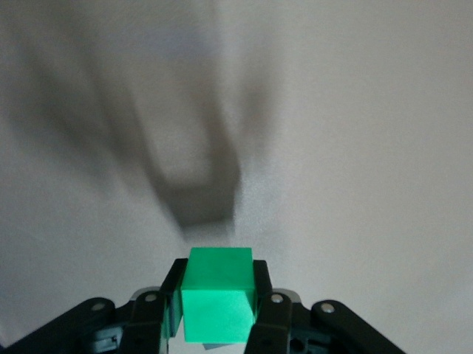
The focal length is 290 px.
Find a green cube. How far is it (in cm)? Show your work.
Pixel: (217, 289)
Edge pixels: (182, 295), (255, 295)
Size in the image = 255 - 182 = 73 px
Physical size ≈ 3.3 cm
Depth = focal length × physical size / size in the image = 290 × 3.3 / 73 = 13.1 cm
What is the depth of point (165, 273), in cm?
20.4
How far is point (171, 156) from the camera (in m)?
0.16
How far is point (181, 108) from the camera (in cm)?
14.4
